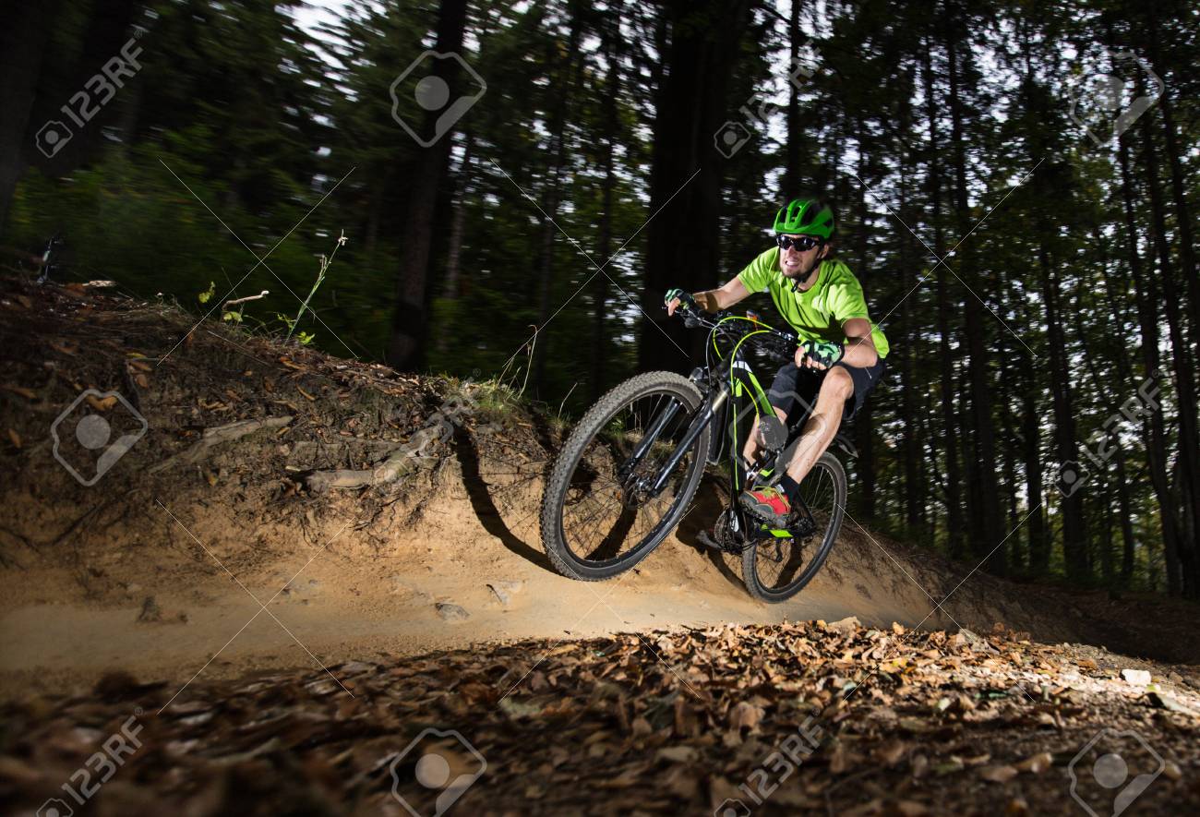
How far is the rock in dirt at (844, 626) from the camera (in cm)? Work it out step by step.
Endpoints: (827, 630), (859, 620)
Physical size: about 23.9 cm
Size in pixels = sqrt((859 - 827)^2 + (630 - 620)^2) = 34 px
Focal length: about 630 px
Depth = focal length * physical size / size in pixels = 630 * 23.9 / 34 = 442.9 cm
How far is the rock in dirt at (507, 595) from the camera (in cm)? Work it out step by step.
Endpoints: (486, 585), (523, 585)
Physical size: about 23.7 cm
Size in pixels = 523 - 486 = 37 px
Depth = focal length * physical size / size in pixels = 630 * 23.7 / 37 = 403.5 cm
